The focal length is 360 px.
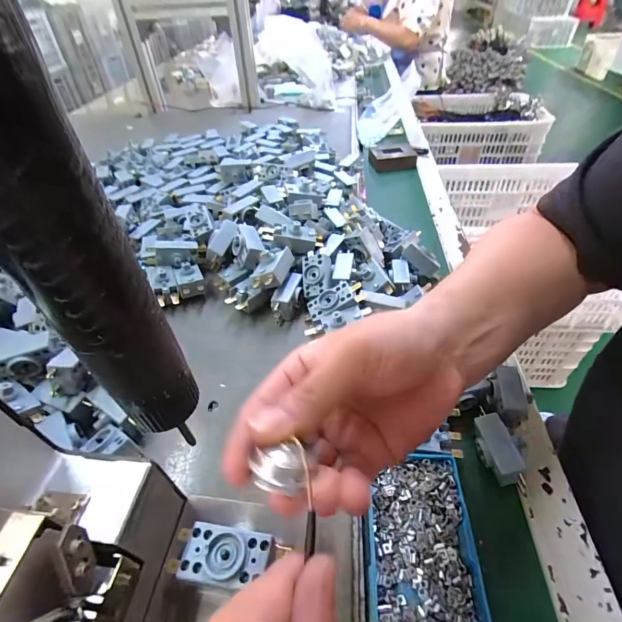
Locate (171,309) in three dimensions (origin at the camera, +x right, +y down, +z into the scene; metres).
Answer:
(-0.151, -0.002, 0.391)

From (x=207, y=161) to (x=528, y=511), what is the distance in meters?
0.612

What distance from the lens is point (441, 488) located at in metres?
0.267

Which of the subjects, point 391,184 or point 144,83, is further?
point 144,83

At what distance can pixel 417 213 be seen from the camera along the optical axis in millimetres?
640

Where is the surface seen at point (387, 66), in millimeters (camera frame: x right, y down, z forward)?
(273, -876, 1291)

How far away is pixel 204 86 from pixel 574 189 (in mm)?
1112

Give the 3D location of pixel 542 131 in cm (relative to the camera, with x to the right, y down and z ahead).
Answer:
(78.8, -61.0, 123.0)

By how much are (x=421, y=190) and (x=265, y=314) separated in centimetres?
45.9

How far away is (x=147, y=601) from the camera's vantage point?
201 mm

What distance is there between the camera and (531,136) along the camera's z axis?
48.69 inches

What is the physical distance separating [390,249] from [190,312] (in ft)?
0.858

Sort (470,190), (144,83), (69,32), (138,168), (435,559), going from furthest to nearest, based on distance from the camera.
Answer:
(69,32), (470,190), (144,83), (138,168), (435,559)

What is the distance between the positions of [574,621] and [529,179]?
103.0cm

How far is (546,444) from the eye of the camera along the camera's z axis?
0.299 m

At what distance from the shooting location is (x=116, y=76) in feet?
7.333

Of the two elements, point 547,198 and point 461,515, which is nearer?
point 461,515

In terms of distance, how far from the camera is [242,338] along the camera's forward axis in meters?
0.362

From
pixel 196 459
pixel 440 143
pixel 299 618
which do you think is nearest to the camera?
pixel 299 618

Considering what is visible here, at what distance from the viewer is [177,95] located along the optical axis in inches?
44.14

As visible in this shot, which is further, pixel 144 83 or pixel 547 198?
pixel 144 83

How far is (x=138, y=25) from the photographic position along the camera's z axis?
778mm

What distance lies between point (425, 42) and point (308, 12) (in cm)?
55.4
